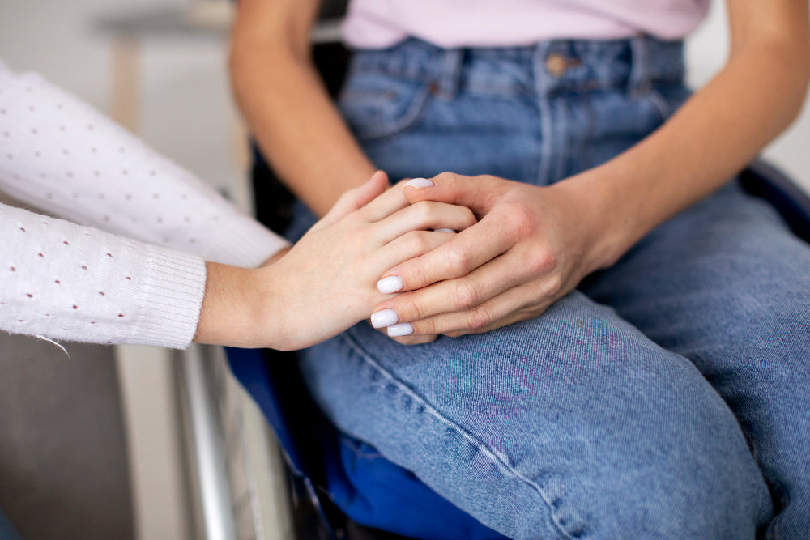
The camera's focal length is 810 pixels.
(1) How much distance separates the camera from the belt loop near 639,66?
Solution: 76.1 cm.
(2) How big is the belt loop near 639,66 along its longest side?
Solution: 5.6 cm.
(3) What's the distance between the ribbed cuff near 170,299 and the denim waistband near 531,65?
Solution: 39.7 cm.
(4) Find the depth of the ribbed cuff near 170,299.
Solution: 56.7 cm.
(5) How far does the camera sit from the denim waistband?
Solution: 75.3 cm.
